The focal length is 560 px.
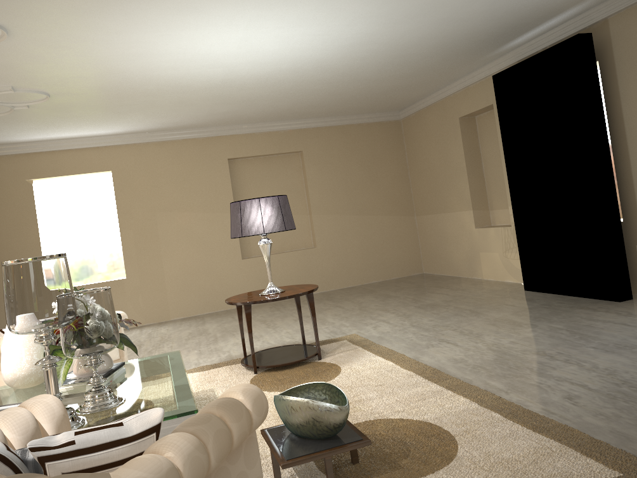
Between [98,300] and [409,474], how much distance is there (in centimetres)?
144

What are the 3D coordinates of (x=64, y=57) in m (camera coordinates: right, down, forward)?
(-1.79, -1.28, 3.91)

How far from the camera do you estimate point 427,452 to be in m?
2.24

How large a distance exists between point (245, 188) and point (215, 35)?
373cm

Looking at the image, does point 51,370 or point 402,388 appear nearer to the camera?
point 51,370

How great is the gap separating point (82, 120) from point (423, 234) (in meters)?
4.64

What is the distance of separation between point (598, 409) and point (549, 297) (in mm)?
2748

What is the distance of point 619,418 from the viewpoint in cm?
233

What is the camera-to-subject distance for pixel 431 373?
10.7 ft

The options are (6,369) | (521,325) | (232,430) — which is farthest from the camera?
(521,325)

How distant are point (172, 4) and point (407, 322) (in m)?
3.08

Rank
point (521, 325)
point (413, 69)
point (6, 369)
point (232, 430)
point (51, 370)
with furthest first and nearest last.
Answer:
1. point (413, 69)
2. point (521, 325)
3. point (6, 369)
4. point (51, 370)
5. point (232, 430)

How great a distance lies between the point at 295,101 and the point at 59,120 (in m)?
2.52

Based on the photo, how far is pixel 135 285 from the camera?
22.9 ft

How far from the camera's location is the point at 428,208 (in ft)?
25.3

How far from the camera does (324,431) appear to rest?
6.88 ft

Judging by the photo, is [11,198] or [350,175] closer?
[11,198]

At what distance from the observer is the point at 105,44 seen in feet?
12.4

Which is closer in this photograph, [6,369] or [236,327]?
[6,369]

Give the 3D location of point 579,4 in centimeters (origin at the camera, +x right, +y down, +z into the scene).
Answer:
(205, -184, 431)

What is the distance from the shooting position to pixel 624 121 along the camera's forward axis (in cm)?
440

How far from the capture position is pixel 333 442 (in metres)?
2.09

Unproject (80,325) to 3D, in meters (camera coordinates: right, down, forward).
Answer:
(-1.00, 0.36, 2.38)
